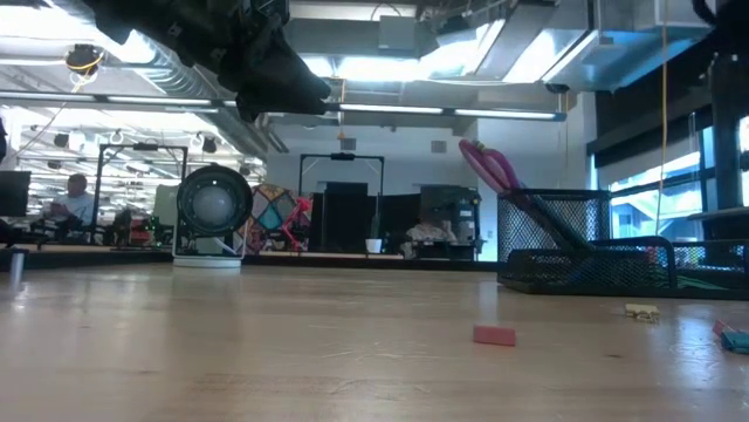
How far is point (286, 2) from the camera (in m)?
0.39
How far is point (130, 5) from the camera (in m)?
0.34
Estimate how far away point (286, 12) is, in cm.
40.2
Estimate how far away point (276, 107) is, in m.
0.39
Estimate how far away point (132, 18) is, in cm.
34.5
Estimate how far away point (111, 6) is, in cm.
34.2
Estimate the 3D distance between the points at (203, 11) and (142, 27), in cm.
6.1
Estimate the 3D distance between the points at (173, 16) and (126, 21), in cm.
5.4
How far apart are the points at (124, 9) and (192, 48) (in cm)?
6.7
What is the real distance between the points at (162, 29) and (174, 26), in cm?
1.7
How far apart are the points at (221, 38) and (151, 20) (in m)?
0.10
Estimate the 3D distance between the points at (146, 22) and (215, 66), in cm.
7.0
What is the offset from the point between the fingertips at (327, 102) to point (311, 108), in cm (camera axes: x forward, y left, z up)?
1.1, 1.7, -0.3
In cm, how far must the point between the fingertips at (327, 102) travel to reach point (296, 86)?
3.9
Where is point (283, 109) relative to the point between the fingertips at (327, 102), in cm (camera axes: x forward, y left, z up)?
1.3, 4.6, -0.3
